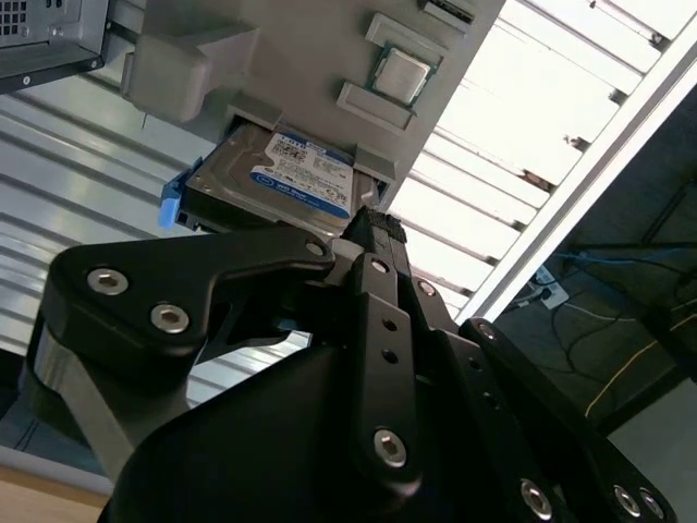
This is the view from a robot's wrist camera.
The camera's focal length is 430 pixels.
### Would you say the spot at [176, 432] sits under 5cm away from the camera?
Nope

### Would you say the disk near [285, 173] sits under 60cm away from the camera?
Yep

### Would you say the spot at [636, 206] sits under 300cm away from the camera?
Yep

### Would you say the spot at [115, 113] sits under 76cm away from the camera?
Yep

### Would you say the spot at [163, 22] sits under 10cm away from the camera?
Nope

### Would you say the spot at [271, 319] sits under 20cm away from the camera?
Yep

